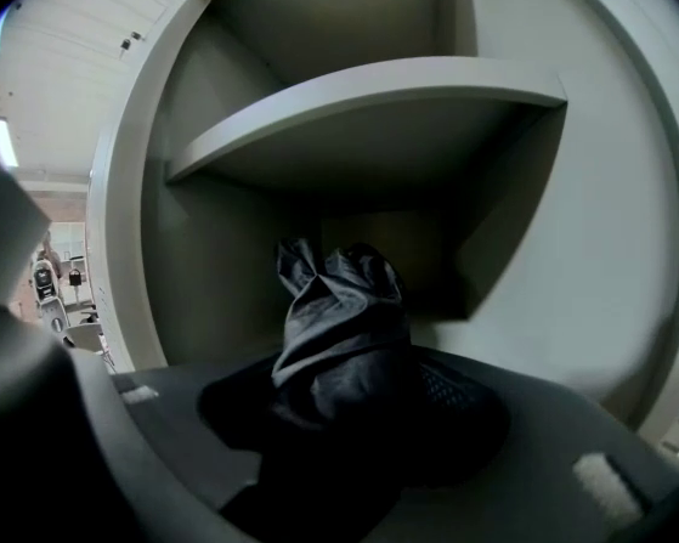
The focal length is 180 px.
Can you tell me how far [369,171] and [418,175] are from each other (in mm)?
67

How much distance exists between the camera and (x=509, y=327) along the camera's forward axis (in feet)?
0.409

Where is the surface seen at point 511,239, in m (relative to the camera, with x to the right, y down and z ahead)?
(0.144, -0.024, 0.116)

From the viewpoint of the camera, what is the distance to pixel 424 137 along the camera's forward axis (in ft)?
0.379

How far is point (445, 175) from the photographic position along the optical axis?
0.201 meters

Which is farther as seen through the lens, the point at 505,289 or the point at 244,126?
the point at 505,289

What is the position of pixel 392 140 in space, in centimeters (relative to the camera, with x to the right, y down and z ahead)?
(4.2, -10.6, 12.3)

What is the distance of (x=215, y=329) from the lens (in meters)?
0.181

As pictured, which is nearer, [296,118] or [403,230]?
[296,118]

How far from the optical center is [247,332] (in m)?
0.228

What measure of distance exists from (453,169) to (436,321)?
0.704 ft

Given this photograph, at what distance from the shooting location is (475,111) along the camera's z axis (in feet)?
0.235

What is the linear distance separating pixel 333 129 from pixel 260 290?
0.225 meters

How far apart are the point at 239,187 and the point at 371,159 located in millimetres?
164

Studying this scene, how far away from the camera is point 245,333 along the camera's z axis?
0.226 metres

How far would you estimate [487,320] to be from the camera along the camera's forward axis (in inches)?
6.63

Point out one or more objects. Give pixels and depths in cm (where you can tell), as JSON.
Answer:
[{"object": "black umbrella", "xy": [338, 305]}, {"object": "shelf", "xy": [374, 100], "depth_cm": 6.4}]

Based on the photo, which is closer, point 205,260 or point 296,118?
point 296,118
